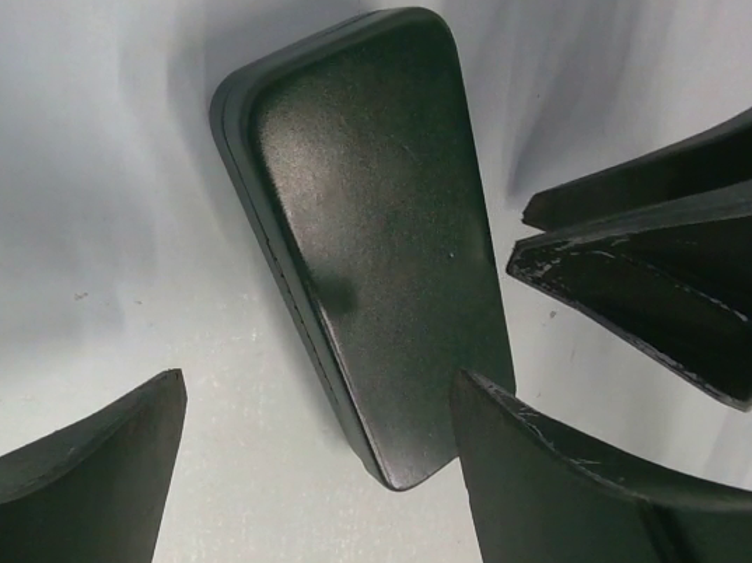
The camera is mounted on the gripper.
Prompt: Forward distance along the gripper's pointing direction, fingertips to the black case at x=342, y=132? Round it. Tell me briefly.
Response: 5 centimetres from the fingertips.

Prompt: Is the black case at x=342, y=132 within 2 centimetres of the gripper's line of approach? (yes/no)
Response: No.

